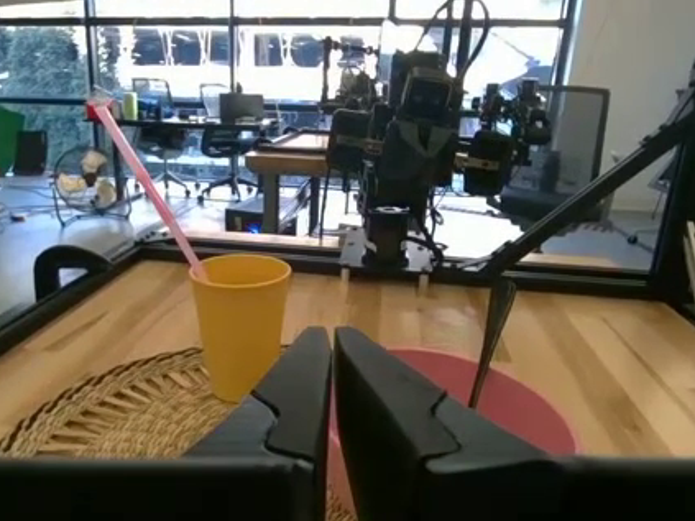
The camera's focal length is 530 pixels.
1. How far is the point at x=63, y=341 from where the picture was taken? Roughly is fine.
0.5 metres
2. Who is nearer to the camera, the point at x=48, y=234 or the point at x=372, y=193?
The point at x=372, y=193
3. Where along the depth axis is the point at x=235, y=25, counting from the camera? Roughly is fine.
4.2 metres
4. Now find how far the point at x=48, y=234 is from the point at x=235, y=25. Roughly is fine.
2.2 metres
5. Tell me how far into the scene the point at x=202, y=156 sits, measured from the camera. Roughly is fine.
4.4 metres
6. If I'm looking through this camera, how far away is the point at x=92, y=56? Roughly is fine.
4.3 metres
